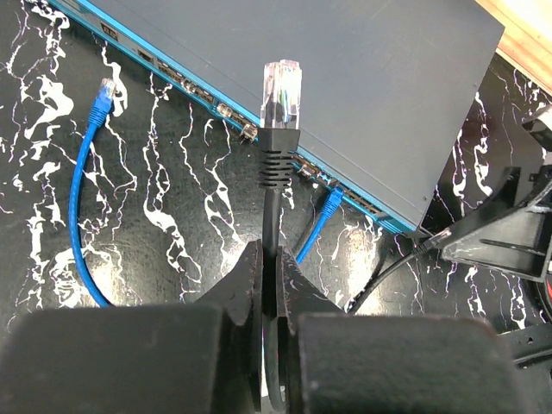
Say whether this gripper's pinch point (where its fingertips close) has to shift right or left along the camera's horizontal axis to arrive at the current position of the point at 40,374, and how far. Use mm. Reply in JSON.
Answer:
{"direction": "left", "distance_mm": 20}

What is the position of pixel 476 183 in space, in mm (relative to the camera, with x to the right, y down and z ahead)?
(249, -34, 416)

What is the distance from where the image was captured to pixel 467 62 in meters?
0.379

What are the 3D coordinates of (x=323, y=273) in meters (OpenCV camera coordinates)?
(0.047, 0.065, 0.345)

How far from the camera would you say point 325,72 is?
326 mm

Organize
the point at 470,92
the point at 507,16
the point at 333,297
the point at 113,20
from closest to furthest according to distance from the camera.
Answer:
the point at 333,297, the point at 113,20, the point at 470,92, the point at 507,16

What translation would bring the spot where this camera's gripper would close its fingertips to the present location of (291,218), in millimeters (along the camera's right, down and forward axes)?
(17, -11, 194)

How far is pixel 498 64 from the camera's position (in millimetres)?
453

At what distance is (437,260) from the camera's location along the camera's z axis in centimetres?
38.6

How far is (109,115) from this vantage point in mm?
306

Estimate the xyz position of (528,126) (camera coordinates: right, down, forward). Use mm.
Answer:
(258, -86, 342)

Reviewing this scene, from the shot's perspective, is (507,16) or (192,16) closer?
(192,16)

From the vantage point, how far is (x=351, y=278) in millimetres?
353

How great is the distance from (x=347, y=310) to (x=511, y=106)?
0.506m

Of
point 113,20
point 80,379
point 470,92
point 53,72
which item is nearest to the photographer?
point 80,379

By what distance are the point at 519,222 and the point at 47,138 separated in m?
0.420

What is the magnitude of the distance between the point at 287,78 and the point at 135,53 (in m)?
0.250

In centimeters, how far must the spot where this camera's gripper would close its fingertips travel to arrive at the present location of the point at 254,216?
18.5

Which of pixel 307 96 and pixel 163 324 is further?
pixel 307 96

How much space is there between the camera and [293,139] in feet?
0.385

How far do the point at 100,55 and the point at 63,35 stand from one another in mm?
35

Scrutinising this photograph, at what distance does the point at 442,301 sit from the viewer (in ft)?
1.250

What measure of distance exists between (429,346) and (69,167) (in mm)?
330

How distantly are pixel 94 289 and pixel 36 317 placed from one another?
286mm

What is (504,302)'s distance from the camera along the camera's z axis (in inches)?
15.95

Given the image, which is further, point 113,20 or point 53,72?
point 53,72

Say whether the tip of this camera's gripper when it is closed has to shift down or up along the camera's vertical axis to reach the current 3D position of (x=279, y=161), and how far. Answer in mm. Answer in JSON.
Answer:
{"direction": "up", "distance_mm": 36}
